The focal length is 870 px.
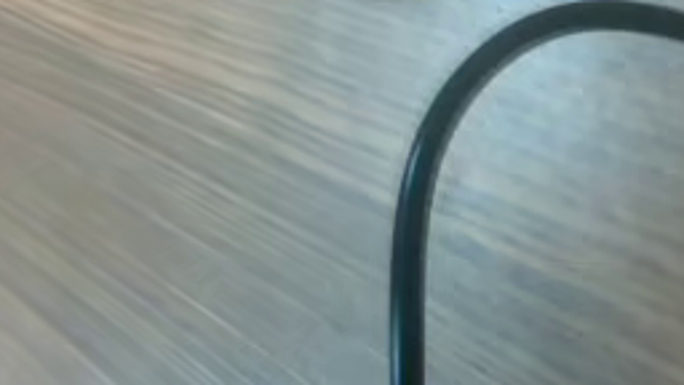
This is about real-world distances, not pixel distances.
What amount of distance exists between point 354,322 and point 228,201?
5.4 cm

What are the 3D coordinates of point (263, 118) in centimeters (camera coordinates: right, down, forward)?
(-2.0, -1.9, 22.5)

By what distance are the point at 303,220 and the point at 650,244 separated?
0.287 feet

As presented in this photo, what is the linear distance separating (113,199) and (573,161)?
0.501 feet

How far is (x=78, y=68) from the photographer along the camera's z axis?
0.291m

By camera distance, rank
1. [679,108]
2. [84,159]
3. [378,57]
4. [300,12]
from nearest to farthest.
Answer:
1. [679,108]
2. [378,57]
3. [300,12]
4. [84,159]

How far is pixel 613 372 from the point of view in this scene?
0.154 m

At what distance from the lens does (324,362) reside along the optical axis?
0.201 metres

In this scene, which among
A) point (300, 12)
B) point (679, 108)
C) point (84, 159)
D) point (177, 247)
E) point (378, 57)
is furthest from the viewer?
point (84, 159)

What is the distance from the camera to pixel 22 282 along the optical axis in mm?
296

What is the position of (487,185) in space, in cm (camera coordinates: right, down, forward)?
(3.0, -0.2, 17.6)

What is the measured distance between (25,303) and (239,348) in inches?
4.20

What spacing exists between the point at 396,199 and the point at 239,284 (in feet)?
0.180

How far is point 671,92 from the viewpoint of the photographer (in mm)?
152

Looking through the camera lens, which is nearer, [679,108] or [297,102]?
[679,108]

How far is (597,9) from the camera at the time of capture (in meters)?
0.164

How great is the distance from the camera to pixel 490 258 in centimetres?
17.4

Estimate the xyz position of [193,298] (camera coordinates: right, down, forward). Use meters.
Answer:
(-0.039, 0.028, 0.235)

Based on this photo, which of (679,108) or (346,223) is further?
(346,223)

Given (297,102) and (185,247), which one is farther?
(185,247)

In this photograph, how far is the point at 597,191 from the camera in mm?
160

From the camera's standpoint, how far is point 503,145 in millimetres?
175
